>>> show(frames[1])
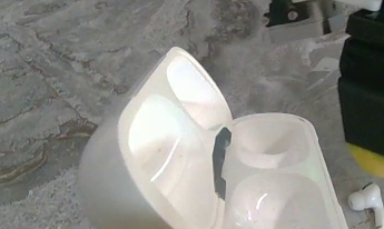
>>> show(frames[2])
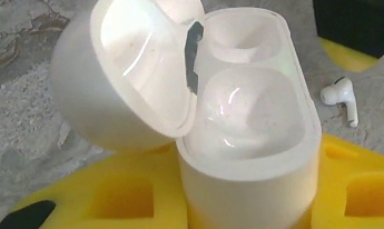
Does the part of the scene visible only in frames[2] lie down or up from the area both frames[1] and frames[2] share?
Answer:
down
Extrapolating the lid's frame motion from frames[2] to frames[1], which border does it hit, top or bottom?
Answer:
bottom
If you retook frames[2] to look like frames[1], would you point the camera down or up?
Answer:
up
